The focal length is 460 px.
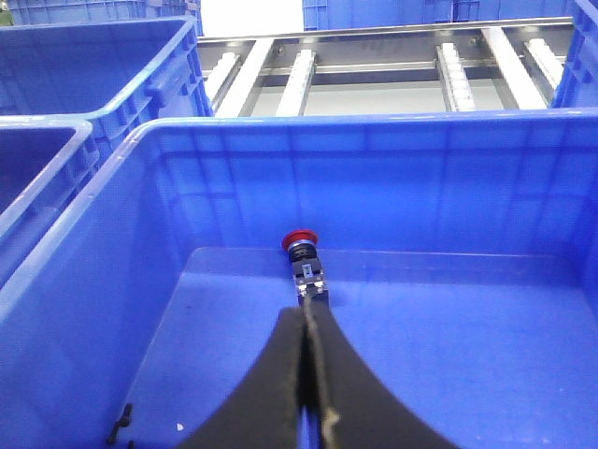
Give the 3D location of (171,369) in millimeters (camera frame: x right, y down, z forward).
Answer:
(-111, 138, 411)

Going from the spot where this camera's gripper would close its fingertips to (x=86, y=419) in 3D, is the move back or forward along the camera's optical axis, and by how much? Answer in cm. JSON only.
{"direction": "forward", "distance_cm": 22.4}

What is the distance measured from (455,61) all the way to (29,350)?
900 millimetres

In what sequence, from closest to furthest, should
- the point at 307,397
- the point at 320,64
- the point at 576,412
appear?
the point at 307,397 < the point at 576,412 < the point at 320,64

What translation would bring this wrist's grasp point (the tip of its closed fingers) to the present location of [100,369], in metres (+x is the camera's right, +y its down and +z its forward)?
(-0.154, 0.087, 0.241)

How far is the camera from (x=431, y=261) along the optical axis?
0.480m

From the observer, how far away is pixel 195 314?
1.496 feet

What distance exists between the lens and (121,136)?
49.7cm

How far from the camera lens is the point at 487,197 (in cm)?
43.7

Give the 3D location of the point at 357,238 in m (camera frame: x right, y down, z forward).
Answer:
(0.065, 0.027, 0.489)

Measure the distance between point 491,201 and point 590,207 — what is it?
8.2cm

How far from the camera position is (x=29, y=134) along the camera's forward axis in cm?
46.2

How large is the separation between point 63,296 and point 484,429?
32.0 centimetres

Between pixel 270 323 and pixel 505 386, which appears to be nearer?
pixel 505 386

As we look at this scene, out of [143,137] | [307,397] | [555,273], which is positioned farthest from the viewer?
[555,273]

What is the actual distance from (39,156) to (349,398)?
0.496m

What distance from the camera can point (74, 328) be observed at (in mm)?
325

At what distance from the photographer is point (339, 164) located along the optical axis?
432 millimetres

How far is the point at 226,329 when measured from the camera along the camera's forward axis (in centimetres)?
44.0

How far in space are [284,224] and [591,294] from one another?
0.964 feet

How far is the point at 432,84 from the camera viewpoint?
100.4cm

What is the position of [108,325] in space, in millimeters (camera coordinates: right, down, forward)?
(-148, 89, 367)

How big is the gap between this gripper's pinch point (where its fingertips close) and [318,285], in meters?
0.317

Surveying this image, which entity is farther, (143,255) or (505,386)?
(143,255)

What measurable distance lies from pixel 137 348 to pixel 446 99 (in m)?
0.685

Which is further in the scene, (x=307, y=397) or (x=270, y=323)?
(x=270, y=323)

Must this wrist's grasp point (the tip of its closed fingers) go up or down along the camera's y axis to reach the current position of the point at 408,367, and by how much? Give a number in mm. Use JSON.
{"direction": "down", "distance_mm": 99}
